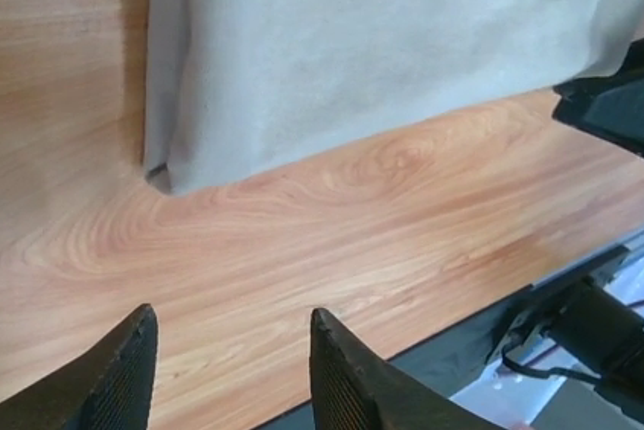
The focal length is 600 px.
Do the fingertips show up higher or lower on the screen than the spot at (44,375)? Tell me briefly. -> The fingertips are higher in the photo.
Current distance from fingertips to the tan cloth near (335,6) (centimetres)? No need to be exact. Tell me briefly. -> 9 centimetres in a straight line.
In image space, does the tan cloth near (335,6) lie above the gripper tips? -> Yes.
